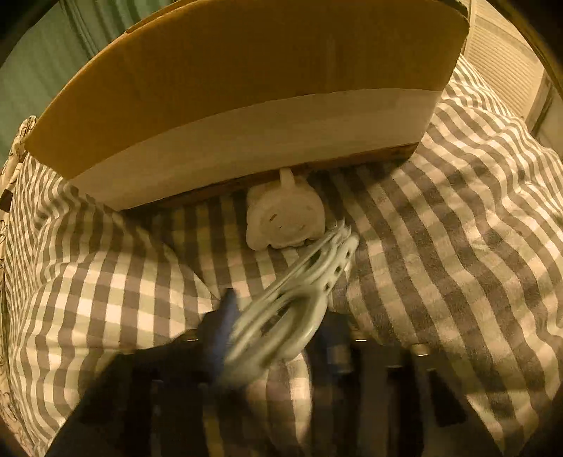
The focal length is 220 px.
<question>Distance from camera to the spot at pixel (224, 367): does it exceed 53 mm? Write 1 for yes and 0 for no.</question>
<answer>1</answer>
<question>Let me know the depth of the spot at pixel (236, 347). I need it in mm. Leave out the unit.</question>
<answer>90</answer>
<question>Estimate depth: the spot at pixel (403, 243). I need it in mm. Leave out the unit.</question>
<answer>106</answer>
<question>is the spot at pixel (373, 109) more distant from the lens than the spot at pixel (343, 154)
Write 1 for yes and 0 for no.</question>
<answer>0</answer>
